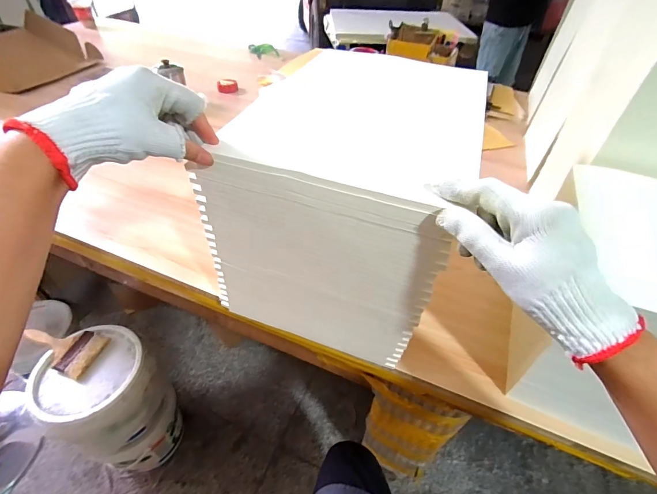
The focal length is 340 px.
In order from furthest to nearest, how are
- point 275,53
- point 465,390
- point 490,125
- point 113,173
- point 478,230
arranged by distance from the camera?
point 275,53
point 490,125
point 113,173
point 465,390
point 478,230

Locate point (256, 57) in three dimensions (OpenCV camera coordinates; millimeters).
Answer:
(-292, -765, 1387)

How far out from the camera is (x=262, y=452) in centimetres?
112.4

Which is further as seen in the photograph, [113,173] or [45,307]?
[45,307]

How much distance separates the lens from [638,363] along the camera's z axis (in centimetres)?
21.2

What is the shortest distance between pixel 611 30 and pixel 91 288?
1772 millimetres

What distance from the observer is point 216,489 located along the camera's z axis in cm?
105.0

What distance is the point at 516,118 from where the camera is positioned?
1055mm

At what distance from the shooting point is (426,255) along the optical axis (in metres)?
0.320

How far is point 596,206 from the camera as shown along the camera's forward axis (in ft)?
2.173

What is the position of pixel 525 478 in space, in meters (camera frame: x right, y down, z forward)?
(0.636, 0.746, 1.109)

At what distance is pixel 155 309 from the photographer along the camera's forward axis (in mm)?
1441

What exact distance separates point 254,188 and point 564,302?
28.0 cm

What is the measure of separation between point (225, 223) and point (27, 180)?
0.633 ft

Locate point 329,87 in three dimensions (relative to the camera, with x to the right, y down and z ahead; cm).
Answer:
(0.1, -23.2, 50.0)

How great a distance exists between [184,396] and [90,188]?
81.9 cm

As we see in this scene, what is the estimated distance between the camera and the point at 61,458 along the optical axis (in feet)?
3.547

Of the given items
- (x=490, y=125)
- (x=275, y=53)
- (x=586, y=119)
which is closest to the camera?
(x=586, y=119)

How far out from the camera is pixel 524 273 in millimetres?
238

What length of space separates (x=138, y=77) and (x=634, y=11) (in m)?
0.696

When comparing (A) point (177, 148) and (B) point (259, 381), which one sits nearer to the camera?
(A) point (177, 148)

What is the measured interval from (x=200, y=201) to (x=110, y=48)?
8.121ft

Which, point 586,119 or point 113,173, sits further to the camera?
point 113,173
